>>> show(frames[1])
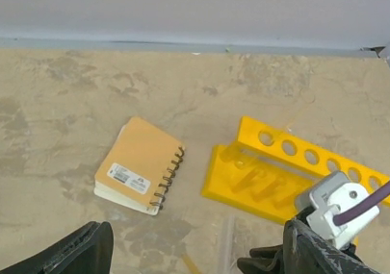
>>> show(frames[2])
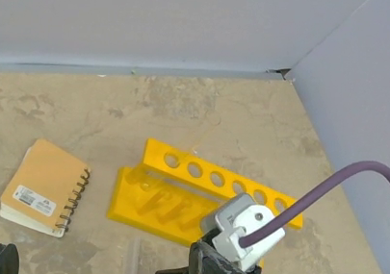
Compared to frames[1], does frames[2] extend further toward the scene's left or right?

Right.

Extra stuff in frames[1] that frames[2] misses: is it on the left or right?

Left.

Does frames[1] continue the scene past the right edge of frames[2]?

No.

